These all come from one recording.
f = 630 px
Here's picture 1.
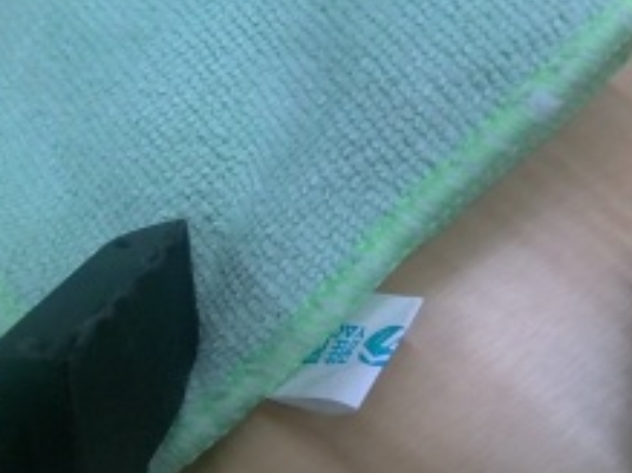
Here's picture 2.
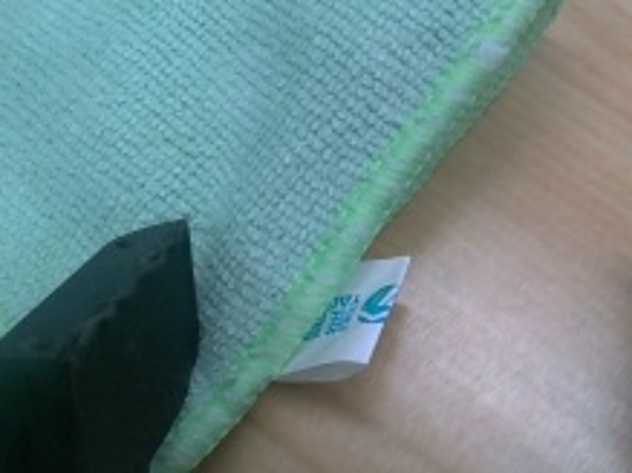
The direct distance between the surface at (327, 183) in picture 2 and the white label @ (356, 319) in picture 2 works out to 2.0 cm.
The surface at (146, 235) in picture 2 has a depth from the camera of 8.5 cm.
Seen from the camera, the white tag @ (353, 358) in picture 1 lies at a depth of 9.2 cm.
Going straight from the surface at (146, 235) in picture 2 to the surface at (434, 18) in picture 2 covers 5.0 cm.
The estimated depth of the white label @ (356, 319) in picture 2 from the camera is 9.0 cm.
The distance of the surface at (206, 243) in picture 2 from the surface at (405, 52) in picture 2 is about 4.0 cm.
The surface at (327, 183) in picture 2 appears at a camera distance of 8.9 cm.
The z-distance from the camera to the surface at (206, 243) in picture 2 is 9.3 cm.
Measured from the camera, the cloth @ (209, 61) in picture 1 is 10.2 cm away.
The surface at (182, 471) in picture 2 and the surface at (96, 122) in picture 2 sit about 5.5 cm from each other.
